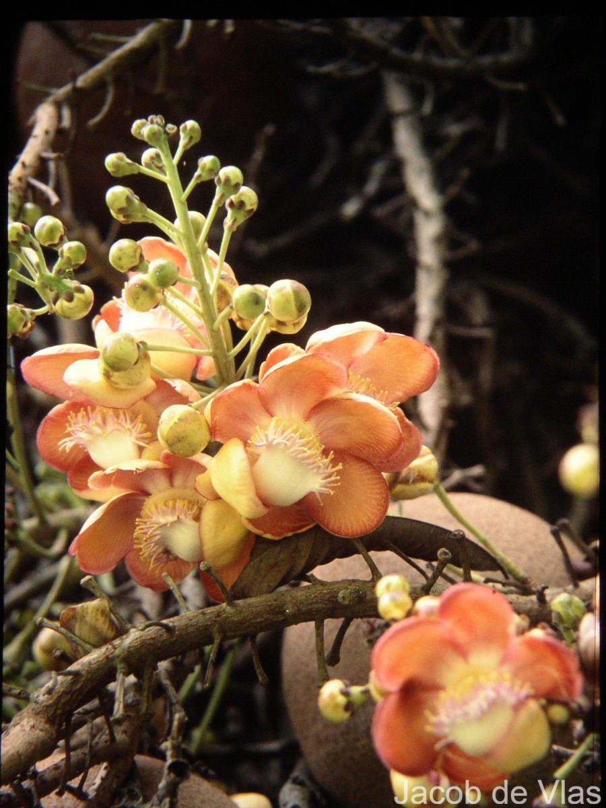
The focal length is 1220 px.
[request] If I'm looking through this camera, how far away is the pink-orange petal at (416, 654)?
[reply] Roughly 483 mm from the viewpoint.
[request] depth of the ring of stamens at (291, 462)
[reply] I'd say 542 mm.
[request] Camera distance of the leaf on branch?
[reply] I'd estimate 584 mm.
